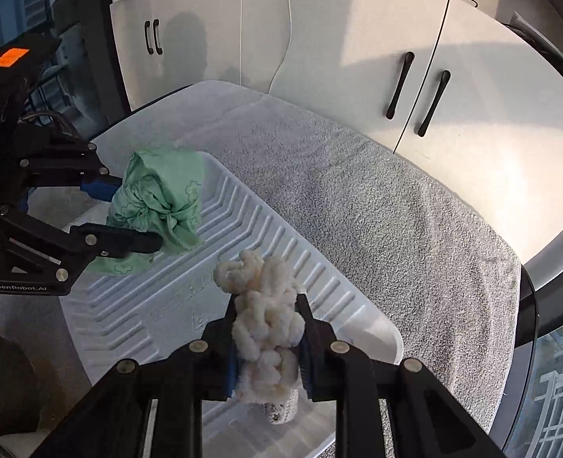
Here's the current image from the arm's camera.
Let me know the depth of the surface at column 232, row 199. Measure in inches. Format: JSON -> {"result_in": 8.9}
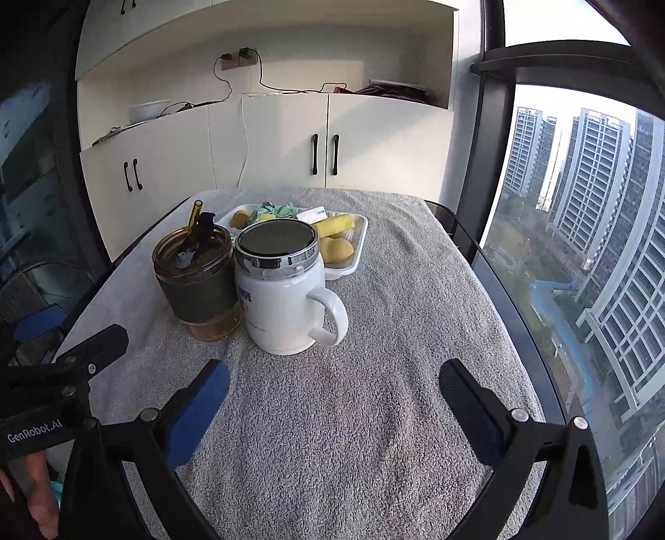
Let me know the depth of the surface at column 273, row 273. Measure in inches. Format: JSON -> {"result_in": 7.9}
